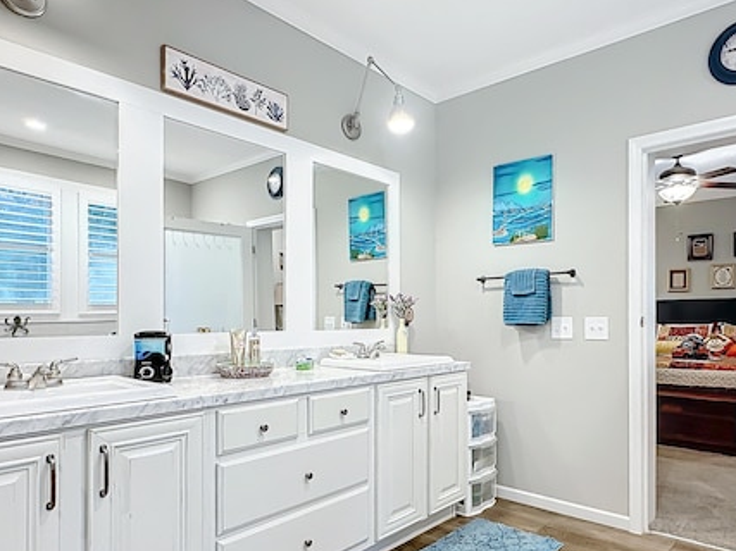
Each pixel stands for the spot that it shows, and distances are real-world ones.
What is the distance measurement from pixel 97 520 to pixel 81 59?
5.36 ft

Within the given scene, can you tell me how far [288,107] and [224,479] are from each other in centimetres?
185

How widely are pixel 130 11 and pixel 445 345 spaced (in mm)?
2473

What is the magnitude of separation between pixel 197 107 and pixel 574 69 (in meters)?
2.06

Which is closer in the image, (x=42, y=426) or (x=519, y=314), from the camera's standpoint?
(x=42, y=426)

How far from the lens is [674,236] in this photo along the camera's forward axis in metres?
6.68

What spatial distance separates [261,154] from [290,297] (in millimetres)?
715

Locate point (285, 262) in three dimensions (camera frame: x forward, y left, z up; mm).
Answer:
(2732, 407, 56)

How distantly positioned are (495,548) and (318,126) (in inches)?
93.6

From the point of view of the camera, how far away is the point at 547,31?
9.55ft

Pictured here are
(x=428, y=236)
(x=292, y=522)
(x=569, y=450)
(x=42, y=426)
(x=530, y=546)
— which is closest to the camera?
(x=42, y=426)

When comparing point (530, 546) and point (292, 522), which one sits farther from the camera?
point (530, 546)

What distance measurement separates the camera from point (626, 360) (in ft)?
8.72

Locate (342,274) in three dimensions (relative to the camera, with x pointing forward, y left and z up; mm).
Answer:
(3021, 134, -4)

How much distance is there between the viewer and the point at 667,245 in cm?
675

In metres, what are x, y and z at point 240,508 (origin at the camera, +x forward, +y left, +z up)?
(1.83, 0.44, -0.83)

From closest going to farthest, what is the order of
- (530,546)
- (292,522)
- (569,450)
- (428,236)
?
(292,522) → (530,546) → (569,450) → (428,236)

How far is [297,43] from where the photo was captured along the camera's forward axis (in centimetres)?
286

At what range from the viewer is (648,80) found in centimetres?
271

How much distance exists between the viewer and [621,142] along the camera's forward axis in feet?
9.13

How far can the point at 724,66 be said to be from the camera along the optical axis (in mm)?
2443

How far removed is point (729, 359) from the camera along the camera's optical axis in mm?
4996

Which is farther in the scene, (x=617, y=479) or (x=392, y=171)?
(x=392, y=171)
